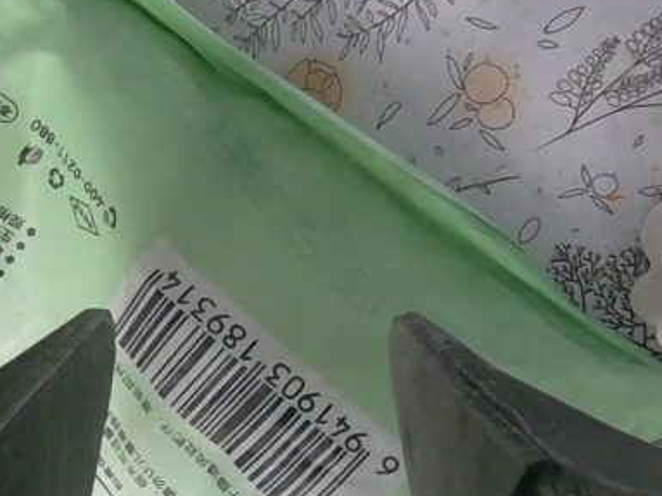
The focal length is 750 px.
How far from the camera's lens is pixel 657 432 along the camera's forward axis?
7.14 inches

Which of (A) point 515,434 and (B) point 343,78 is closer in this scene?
(A) point 515,434

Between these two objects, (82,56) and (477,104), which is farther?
(477,104)

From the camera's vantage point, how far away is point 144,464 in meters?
0.165

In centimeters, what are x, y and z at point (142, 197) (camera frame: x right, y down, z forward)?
(-4.2, -1.1, 16.1)

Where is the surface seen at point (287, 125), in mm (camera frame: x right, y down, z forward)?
(-11, -29, 178)

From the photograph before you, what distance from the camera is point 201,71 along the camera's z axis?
0.574ft

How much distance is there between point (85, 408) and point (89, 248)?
0.048 meters

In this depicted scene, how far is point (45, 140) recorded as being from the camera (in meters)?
0.157

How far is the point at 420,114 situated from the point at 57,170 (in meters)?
0.088

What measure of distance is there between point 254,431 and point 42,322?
5.3 centimetres

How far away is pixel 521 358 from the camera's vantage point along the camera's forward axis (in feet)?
0.578

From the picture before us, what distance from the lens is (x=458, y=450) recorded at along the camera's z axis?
10.2cm

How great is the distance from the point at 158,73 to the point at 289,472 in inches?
3.67

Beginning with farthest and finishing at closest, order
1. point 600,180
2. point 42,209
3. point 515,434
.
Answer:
point 600,180, point 42,209, point 515,434

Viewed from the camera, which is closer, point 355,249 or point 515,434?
point 515,434

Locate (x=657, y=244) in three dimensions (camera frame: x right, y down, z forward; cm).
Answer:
(7.4, -0.1, 18.0)

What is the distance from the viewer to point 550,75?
178 mm

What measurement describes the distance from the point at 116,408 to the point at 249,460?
3.2 cm

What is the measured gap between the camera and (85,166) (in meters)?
0.158

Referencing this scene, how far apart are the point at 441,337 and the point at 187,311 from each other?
6.1 cm

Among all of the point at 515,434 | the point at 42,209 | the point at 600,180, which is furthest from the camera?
the point at 600,180

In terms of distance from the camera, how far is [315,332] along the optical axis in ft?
0.541
